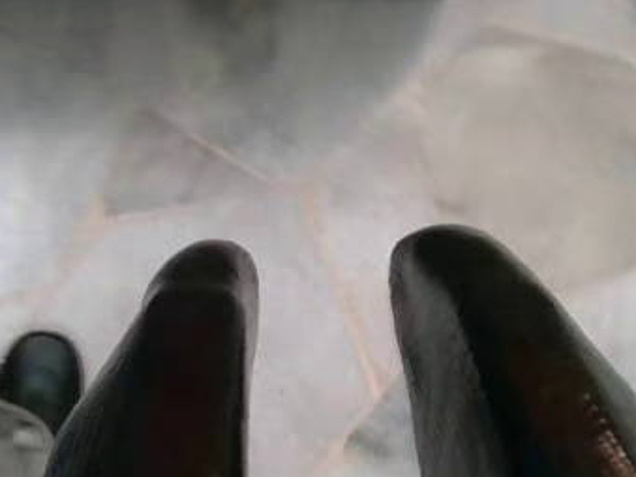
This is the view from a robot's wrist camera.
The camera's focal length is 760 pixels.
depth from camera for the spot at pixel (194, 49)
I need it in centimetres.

63.6 centimeters.

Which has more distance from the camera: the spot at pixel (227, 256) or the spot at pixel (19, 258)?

The spot at pixel (19, 258).

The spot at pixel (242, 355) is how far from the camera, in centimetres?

7.5 centimeters.

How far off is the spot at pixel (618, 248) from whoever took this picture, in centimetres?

75.1 centimeters.

